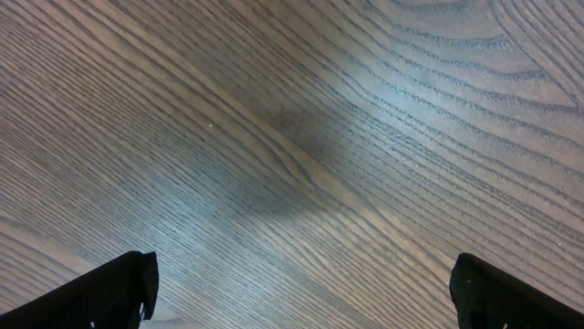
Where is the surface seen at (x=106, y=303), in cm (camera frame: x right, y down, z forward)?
(-4.7, 3.5, 7.4)

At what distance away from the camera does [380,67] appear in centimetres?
17.2

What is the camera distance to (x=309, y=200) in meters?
0.196

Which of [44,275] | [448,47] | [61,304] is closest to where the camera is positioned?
[61,304]

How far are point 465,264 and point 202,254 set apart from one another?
173 millimetres

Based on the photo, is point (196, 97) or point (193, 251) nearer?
point (196, 97)

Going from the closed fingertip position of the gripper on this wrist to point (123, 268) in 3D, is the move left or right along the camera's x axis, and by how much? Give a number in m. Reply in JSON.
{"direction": "left", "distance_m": 0.046}

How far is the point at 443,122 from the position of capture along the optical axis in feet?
0.590

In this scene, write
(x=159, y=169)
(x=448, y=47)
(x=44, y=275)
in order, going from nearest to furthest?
(x=448, y=47), (x=159, y=169), (x=44, y=275)

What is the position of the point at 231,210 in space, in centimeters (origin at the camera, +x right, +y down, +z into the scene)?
(-4.2, 3.1, 20.0)

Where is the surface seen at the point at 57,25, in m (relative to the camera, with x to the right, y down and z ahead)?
(-0.137, -0.082, 0.171)

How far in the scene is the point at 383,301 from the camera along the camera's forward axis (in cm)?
21.7

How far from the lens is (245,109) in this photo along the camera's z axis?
18.1cm

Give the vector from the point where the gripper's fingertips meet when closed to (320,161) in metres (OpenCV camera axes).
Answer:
(0.019, -0.036, 0.093)

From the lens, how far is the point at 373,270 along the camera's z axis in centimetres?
21.0

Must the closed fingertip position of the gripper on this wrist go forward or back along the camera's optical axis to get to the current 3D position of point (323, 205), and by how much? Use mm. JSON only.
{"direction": "forward", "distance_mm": 102}

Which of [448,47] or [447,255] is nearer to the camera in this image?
[448,47]

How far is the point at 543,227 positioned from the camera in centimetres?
19.8

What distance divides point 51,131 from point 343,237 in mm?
203

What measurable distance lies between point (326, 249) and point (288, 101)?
104mm

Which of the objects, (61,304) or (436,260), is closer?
(61,304)

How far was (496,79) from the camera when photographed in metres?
0.172

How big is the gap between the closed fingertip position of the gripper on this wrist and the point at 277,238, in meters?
0.112

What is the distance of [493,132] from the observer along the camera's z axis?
0.181m

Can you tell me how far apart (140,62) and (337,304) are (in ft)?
0.690

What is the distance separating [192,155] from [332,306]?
0.148 metres
